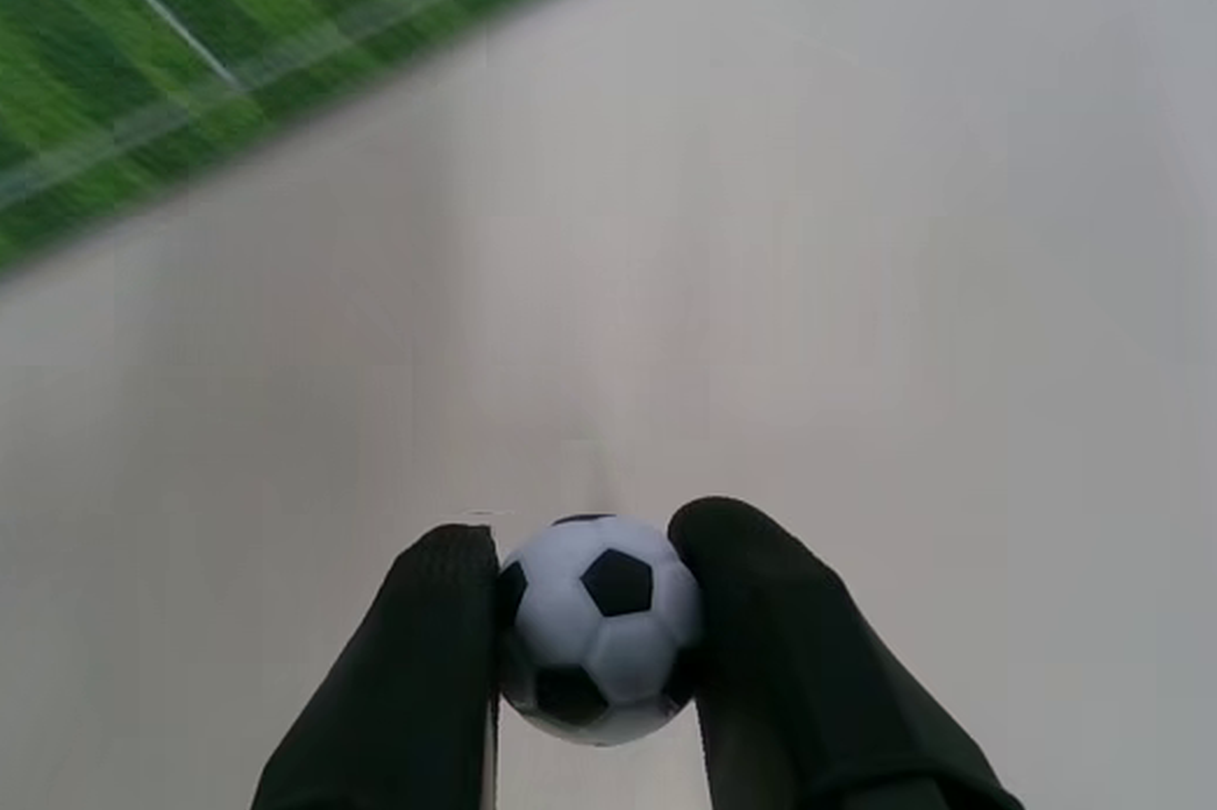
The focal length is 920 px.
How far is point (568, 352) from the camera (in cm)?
16.9
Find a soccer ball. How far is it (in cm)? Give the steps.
Pixel: (599, 599)
Endpoints: (599, 517), (599, 743)
Apparent size = 743 - 517 = 226 px
Actual size ≈ 2.1 cm
Distance from the camera = focal length · actual size / apparent size = 920 · 2.1 / 226 = 8.5 cm
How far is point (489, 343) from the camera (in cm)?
16.7
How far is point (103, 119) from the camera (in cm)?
18.2
